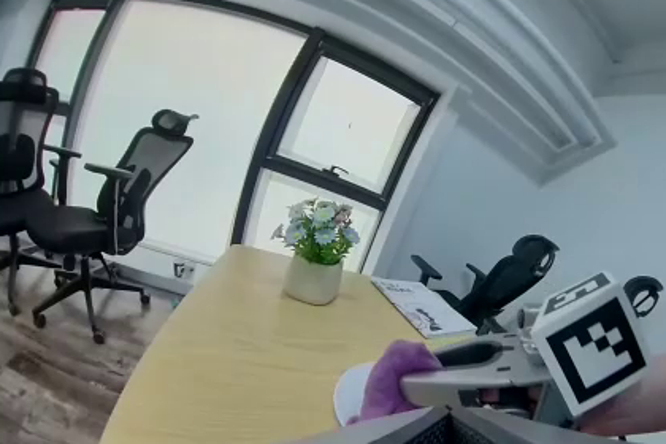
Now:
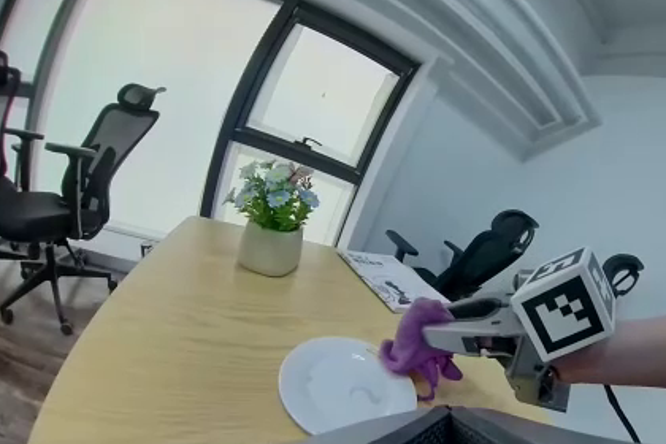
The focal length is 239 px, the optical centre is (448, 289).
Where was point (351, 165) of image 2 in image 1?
[376, 192]
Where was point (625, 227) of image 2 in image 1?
[641, 247]
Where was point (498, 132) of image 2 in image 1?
[516, 157]
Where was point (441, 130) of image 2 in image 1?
[462, 158]
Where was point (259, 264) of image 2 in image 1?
[304, 294]
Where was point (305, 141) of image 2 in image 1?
[333, 170]
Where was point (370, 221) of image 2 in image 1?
[395, 246]
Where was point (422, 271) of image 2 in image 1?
[446, 295]
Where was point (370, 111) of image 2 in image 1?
[393, 140]
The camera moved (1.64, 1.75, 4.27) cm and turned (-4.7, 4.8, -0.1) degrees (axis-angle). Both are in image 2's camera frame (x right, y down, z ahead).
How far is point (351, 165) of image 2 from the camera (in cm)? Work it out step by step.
Match in image 1: (376, 192)
Lens distortion: too large to triangulate
Depth ≈ 148.7 cm
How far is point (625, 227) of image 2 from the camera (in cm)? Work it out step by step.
Match in image 1: (641, 247)
Lens distortion: too large to triangulate
Depth ≈ 116.8 cm
